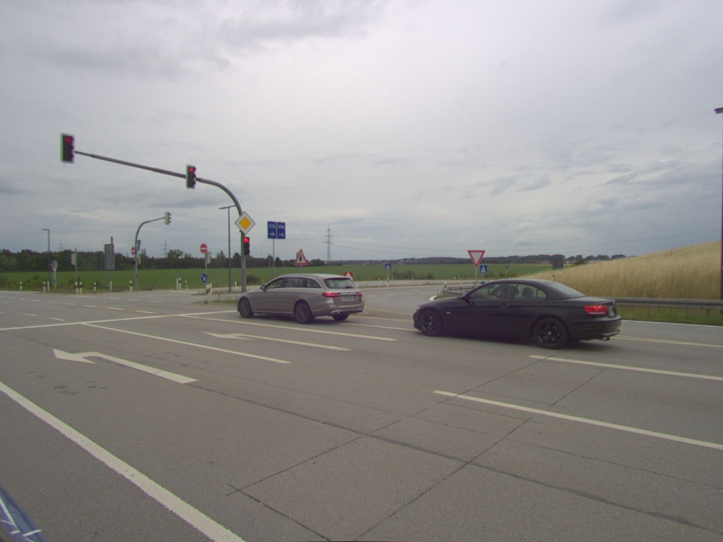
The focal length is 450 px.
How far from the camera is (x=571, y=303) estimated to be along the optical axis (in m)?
8.81

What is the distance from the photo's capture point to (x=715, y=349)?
885cm

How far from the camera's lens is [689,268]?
21661 millimetres

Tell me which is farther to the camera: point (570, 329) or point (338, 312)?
point (338, 312)

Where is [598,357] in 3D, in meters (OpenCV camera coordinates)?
(4.25, 1.50, 8.16)

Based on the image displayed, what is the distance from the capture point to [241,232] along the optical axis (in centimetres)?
2240

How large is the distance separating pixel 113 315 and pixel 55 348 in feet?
28.0

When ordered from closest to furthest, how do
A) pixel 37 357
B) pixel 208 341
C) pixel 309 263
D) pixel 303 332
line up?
pixel 37 357 < pixel 208 341 < pixel 303 332 < pixel 309 263

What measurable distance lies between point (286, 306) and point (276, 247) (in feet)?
34.6

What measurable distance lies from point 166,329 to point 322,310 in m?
4.30

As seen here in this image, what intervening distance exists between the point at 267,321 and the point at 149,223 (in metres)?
30.0

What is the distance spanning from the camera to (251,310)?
1498 cm

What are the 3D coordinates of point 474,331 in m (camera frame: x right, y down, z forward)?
(2.46, 1.30, 9.95)

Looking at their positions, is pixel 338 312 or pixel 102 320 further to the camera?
pixel 102 320

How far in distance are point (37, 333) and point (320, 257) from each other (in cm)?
1550

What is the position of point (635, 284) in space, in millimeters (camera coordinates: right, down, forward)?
(13278, 621, 22185)

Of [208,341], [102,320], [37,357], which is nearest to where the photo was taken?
[37,357]

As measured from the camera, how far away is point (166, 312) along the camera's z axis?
61.4 feet

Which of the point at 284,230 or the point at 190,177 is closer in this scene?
the point at 190,177

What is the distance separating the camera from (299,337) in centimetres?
1045

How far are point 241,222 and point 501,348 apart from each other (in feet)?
53.7

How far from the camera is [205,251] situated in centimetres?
3556

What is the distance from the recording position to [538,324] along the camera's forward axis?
911 cm
